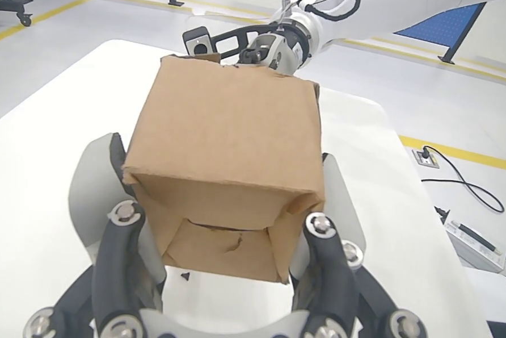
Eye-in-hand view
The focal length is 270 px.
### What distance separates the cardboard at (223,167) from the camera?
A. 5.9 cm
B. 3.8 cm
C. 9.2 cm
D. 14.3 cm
C. 9.2 cm

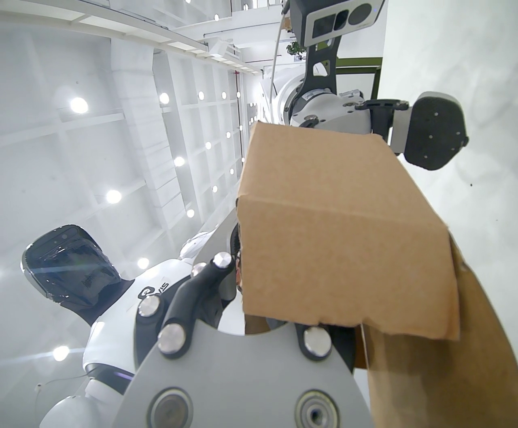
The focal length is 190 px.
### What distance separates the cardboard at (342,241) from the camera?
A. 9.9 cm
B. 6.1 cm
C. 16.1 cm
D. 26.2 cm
B. 6.1 cm

